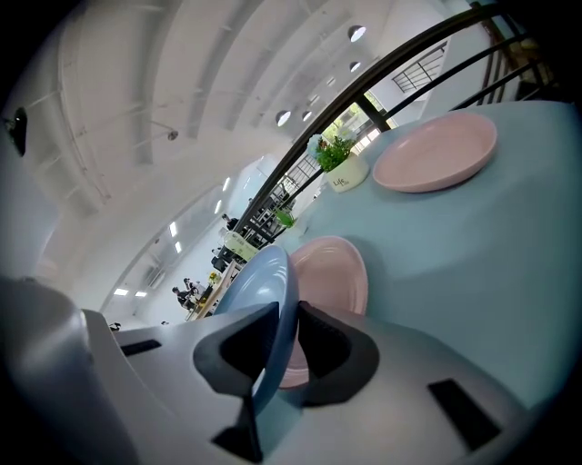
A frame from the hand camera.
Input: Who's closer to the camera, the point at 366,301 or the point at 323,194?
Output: The point at 366,301
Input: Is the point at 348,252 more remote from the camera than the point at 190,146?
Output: No
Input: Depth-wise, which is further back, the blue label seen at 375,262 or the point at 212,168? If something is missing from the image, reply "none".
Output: none
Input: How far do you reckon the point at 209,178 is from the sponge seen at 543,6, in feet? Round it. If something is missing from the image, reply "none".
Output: none
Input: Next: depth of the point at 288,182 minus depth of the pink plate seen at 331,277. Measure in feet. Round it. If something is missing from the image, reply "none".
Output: 18 ft
